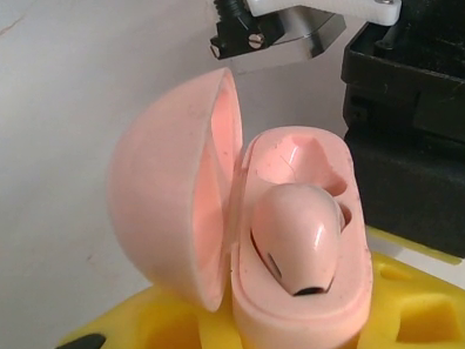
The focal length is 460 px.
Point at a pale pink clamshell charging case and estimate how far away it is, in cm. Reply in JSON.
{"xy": [184, 192], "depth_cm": 5.7}
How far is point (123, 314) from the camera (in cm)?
6.6
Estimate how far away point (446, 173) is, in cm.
14.2
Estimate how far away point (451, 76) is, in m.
0.12
